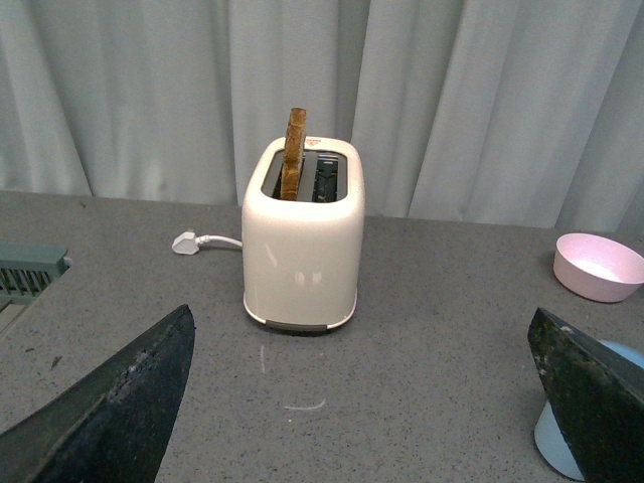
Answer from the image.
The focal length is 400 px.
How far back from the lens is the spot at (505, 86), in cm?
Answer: 58.7
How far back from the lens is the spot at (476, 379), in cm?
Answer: 42.7
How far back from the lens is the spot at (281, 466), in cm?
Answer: 34.0
